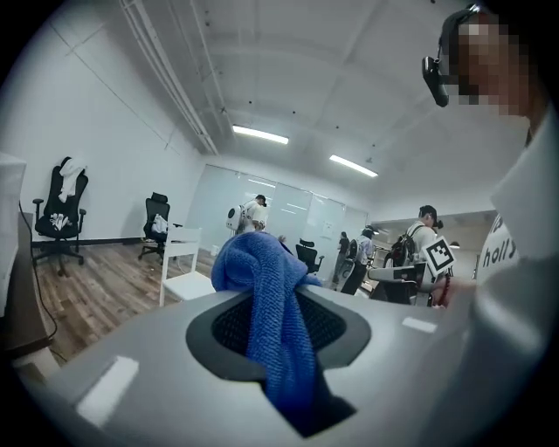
From the camera's point of view, which is nearer: the blue cloth seen at (262, 288) or the surface at (304, 192)? The blue cloth seen at (262, 288).
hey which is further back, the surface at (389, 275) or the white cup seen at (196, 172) Not visible.
